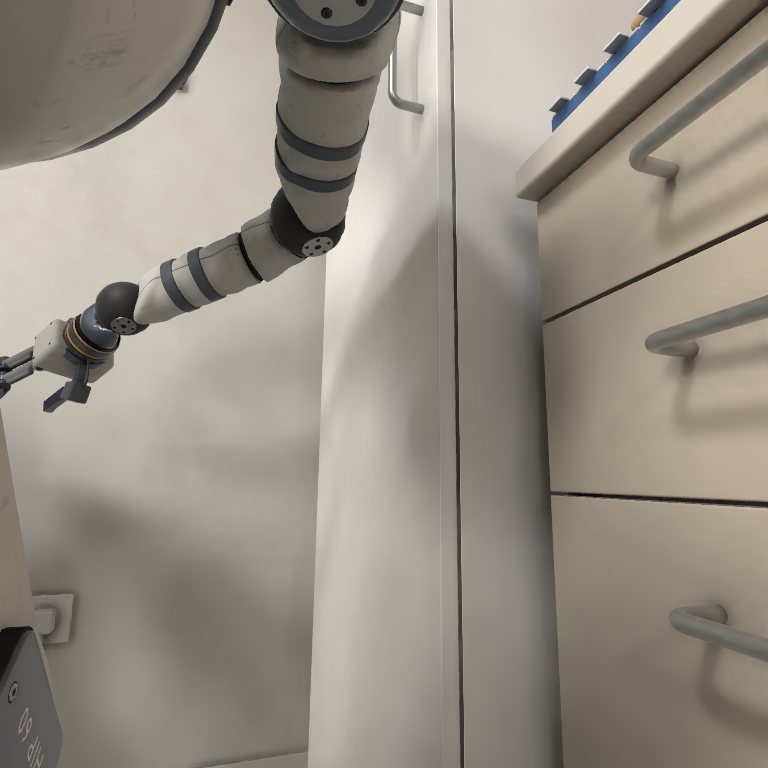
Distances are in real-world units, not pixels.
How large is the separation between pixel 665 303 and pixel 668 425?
0.079m

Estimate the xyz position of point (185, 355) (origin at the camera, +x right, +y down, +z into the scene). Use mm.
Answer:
(-423, -61, 1061)

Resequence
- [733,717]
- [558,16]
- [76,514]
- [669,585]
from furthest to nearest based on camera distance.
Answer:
[76,514], [558,16], [669,585], [733,717]

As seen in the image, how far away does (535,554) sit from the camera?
460 mm

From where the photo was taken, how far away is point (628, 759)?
0.326m

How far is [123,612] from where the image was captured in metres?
0.946

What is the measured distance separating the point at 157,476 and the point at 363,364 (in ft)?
1.815

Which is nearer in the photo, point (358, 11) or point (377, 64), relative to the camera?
point (358, 11)

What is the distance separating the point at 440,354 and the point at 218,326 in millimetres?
757

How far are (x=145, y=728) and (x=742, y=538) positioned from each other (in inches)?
42.18

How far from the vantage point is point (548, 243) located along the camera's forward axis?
1.474 ft

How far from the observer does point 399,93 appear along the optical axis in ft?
2.121

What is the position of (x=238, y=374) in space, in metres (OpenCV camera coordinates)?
(-0.318, -0.021, 1.088)

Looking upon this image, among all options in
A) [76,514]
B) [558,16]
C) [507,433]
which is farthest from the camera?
[76,514]

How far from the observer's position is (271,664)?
3.311ft

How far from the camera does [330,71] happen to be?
14.59 inches

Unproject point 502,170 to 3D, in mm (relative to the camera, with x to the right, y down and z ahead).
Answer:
(125, -225, 525)

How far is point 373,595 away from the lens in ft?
1.986

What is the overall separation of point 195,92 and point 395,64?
0.836m

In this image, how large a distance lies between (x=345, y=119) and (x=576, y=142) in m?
0.190

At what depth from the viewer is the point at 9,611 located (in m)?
0.132
